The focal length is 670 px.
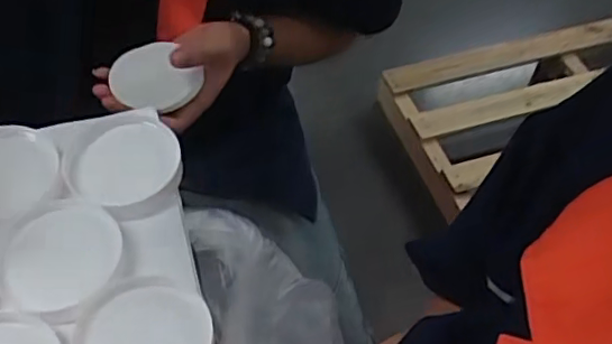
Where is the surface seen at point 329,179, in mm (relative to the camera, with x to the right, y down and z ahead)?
(63, 21, 1779)

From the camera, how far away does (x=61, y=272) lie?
0.404 m

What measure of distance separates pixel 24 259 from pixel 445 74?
1.405 meters

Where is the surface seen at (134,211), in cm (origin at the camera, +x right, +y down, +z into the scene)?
(-11.3, 2.6, 43.7)

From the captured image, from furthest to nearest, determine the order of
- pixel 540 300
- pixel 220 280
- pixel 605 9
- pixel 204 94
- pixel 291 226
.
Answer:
pixel 605 9 → pixel 291 226 → pixel 220 280 → pixel 204 94 → pixel 540 300

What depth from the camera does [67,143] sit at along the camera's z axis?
46.4cm

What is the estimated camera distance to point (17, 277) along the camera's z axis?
1.310 feet

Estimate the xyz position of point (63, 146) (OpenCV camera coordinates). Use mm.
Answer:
(-168, -18, 462)

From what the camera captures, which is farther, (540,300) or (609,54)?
(609,54)

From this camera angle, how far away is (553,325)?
25.1cm

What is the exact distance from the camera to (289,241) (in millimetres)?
814

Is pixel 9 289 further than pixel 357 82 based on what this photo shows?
No

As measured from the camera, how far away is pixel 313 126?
168.3cm

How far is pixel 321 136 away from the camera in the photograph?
1.712m

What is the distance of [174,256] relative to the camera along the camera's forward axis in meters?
0.414

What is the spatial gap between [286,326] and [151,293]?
22.1 centimetres

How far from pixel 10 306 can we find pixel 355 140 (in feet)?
4.786

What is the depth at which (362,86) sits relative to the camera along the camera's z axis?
1734 mm

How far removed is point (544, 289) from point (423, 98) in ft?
4.546

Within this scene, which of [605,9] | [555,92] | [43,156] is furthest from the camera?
[605,9]

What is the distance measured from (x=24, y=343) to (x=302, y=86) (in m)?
1.250

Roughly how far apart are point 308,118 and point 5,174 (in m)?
1.239
